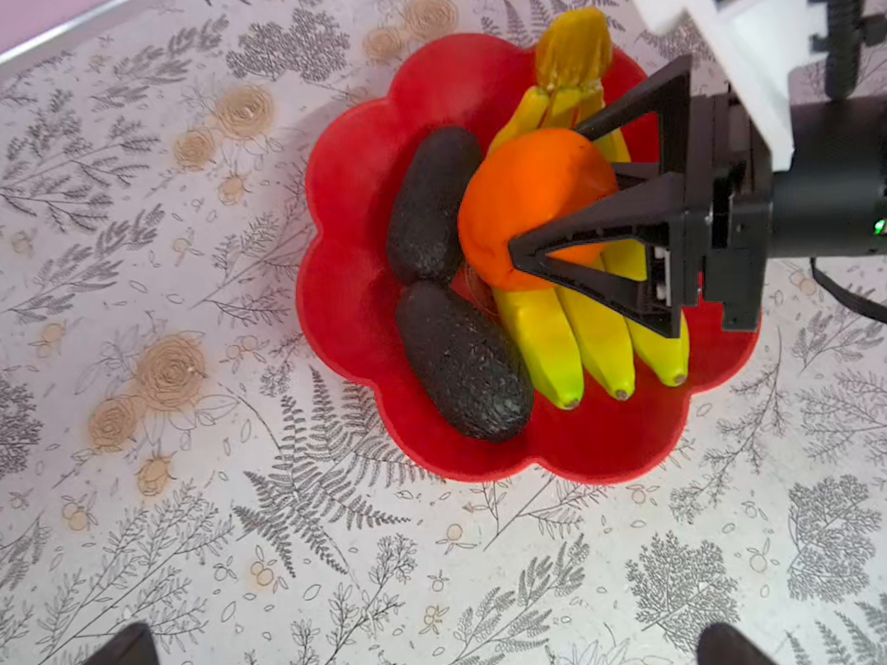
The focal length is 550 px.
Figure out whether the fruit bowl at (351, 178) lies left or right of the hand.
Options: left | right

left

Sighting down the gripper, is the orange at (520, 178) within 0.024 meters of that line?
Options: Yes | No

No

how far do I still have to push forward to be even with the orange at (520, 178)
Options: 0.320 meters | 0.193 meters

0.193 meters

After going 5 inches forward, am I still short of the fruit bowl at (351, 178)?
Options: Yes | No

Yes

